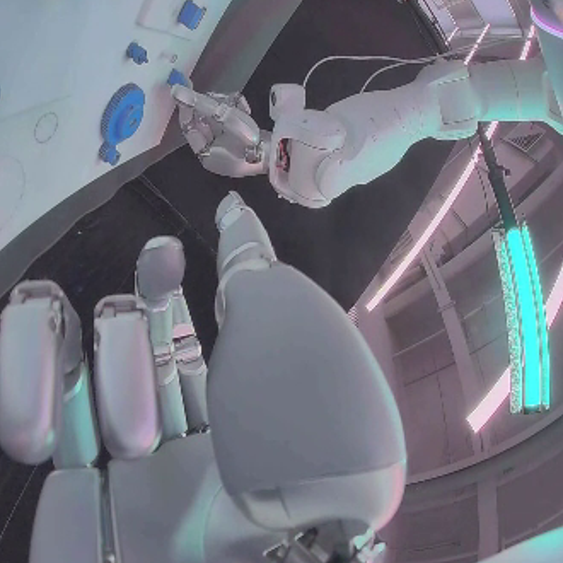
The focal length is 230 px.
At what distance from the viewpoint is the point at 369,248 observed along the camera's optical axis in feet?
4.29

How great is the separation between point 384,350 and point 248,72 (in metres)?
2.52

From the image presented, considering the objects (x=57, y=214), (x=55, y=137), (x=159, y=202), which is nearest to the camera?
(x=55, y=137)

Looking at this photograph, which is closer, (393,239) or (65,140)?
(65,140)

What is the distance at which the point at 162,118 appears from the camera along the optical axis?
0.30 m

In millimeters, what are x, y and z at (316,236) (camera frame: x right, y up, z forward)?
(186, 189, 1211)

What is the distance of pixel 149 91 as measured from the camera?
8.64 inches

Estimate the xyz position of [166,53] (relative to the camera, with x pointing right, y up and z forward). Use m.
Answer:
(-0.121, 0.220, 0.198)

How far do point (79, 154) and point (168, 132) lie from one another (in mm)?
226

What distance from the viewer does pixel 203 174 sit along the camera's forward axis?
89.2 cm

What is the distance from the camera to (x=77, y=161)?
0.16 m

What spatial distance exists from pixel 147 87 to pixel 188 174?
0.70 metres

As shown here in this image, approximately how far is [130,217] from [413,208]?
4.800ft

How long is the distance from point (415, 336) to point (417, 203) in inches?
69.03

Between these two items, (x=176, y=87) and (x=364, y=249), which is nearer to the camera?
(x=176, y=87)

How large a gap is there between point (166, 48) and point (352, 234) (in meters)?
1.18

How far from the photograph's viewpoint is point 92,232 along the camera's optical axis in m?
0.56

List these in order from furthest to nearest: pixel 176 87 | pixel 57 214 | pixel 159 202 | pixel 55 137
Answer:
pixel 159 202 → pixel 176 87 → pixel 57 214 → pixel 55 137

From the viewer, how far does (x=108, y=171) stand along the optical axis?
0.24 m

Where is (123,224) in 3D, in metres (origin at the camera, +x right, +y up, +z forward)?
(-0.531, 0.167, 0.653)

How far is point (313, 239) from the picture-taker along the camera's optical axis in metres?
1.21

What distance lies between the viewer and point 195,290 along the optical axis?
0.84 meters

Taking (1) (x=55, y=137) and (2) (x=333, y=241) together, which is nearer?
(1) (x=55, y=137)
